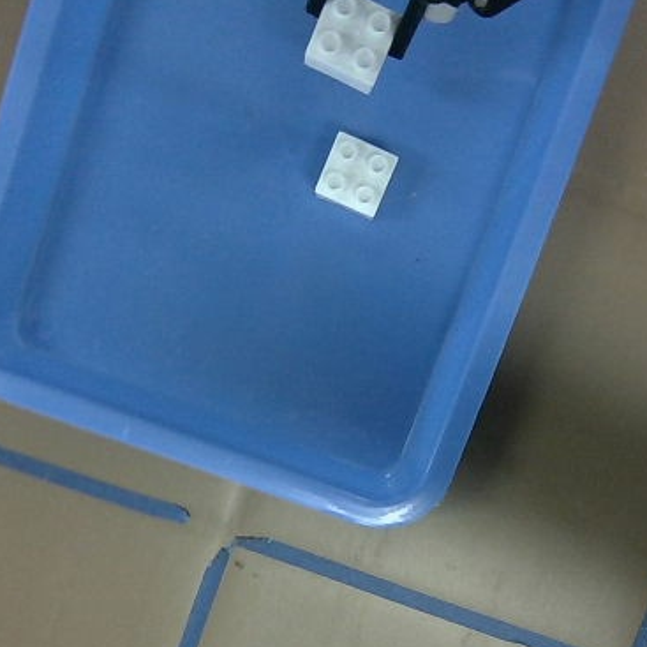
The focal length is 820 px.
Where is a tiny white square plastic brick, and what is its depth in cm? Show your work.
Position in the image: (353, 32)
Edges: (318, 23), (387, 54)
Size in pixels = √((387 - 318)² + (54 - 23)²) = 76 px
Actual size ≈ 3.5 cm
Depth = focal length × actual size / size in pixels = 820 × 3.5 / 76 = 37.8 cm
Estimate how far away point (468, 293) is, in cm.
43.2
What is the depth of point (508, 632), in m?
0.464
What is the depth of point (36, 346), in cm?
42.9
